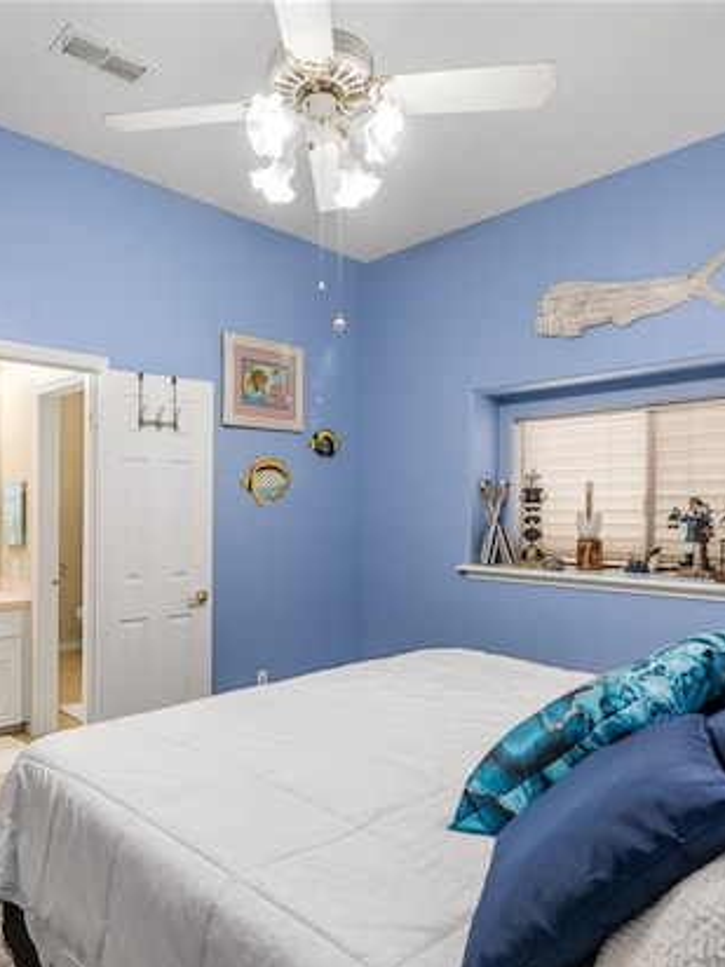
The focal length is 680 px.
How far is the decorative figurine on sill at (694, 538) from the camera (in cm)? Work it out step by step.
Opposite edges: (696, 496), (696, 570)
True size: about 35.7 cm
Size in the image = 570 - 496 = 74 px
Depth = focal length * true size / size in the image = 680 * 35.7 / 74 = 328.1 cm
